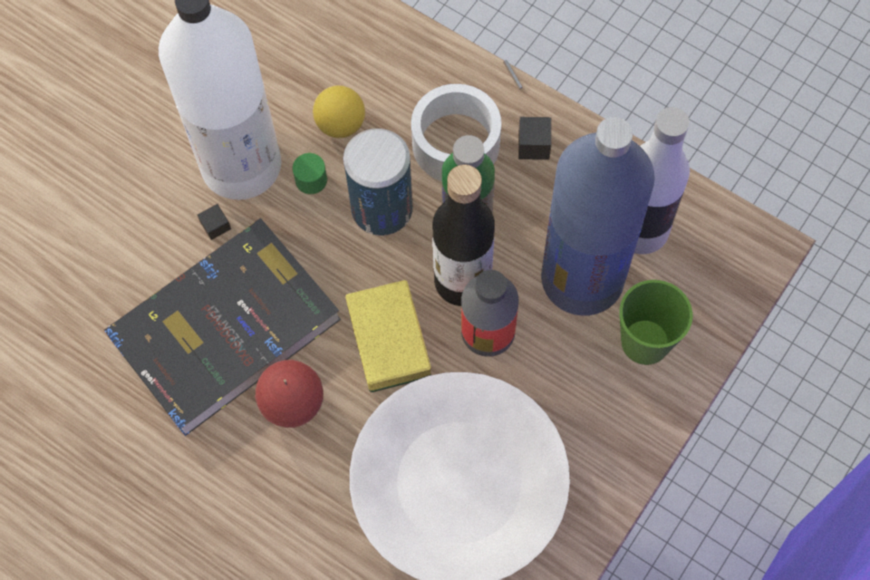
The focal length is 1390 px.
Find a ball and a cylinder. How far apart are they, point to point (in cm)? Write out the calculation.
Ball: pixel (339, 111), depth ≈ 147.9 cm
Cylinder: pixel (310, 173), depth ≈ 147.6 cm
Difference across the image ≈ 7.2 cm
Depth difference = 147.9 − 147.6 = 0.3 cm
Straight-line distance = √(difference across the image² + depth difference²) = √(7.2² + 0.3²) = 7.2 cm
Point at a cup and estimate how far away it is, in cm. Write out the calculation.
Pixel: (653, 320)
Edges: (655, 280), (655, 362)
Span in pixels = 362 − 280 = 82 px
Actual span ≈ 8.3 cm
Distance from the camera = focal length × actual span / span in pixels = 1390 × 8.3 / 82 = 140.7 cm
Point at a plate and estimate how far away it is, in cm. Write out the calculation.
Pixel: (459, 478)
Edges: (350, 476), (568, 476)
Span in pixels = 568 − 350 = 218 px
Actual span ≈ 21.3 cm
Distance from the camera = focal length × actual span / span in pixels = 1390 × 21.3 / 218 = 135.8 cm
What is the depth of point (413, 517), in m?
1.361
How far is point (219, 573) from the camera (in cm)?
134.7
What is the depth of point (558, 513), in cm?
134.1
